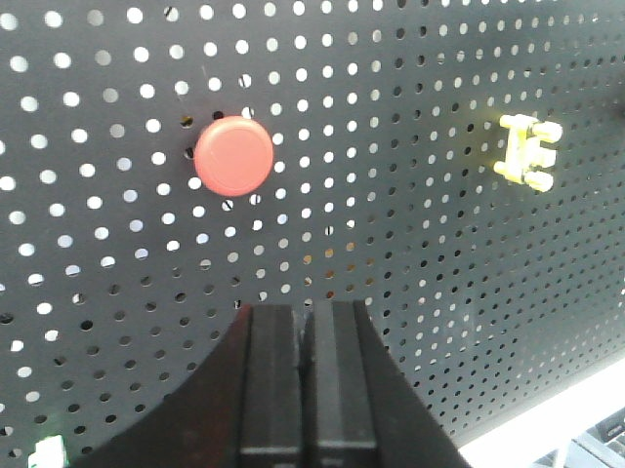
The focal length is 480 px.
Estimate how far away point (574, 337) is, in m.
0.490
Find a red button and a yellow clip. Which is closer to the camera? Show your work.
Red button: at (232, 157), depth ≈ 22.5 cm
Yellow clip: at (527, 152), depth ≈ 30.7 cm
Compare the depths: 22.5 < 30.7
Closer: red button
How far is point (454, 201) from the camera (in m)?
0.337
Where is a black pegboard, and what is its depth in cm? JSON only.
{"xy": [410, 245], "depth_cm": 33.2}
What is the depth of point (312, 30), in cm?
24.7
